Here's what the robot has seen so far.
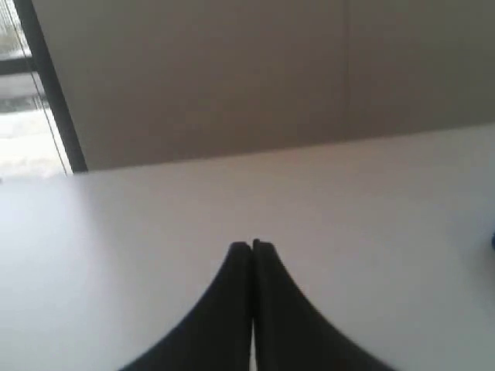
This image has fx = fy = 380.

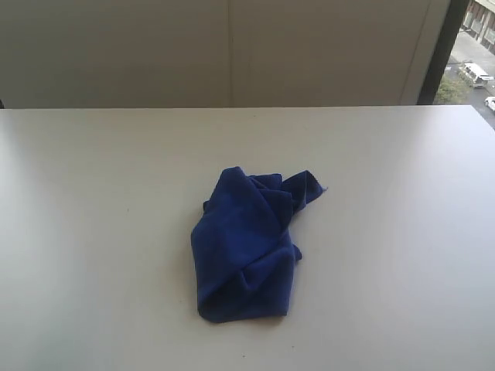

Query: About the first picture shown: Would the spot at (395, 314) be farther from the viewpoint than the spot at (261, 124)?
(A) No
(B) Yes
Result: A
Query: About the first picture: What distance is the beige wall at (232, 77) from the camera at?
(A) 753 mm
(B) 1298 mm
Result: A
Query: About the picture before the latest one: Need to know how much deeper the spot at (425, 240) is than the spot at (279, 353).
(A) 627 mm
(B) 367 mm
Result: B
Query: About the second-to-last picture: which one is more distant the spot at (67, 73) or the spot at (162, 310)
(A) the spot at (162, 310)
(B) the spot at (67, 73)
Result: B
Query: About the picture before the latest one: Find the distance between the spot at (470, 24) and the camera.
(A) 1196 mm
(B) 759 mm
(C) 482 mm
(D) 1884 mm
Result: B
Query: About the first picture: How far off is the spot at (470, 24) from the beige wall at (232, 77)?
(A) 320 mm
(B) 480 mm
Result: B
